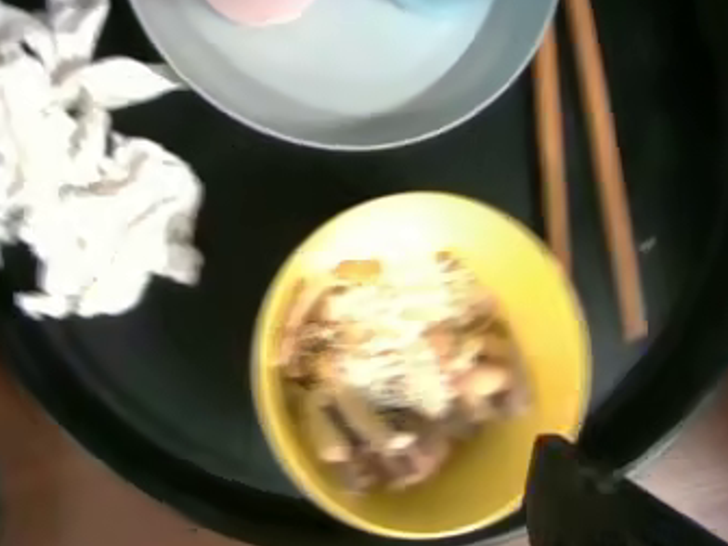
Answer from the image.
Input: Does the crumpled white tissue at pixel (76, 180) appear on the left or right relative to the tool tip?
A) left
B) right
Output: A
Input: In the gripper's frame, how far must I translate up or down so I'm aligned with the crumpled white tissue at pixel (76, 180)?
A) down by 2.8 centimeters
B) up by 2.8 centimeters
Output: A
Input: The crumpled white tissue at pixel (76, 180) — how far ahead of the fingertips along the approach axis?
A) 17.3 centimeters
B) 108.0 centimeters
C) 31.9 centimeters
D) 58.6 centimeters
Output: A
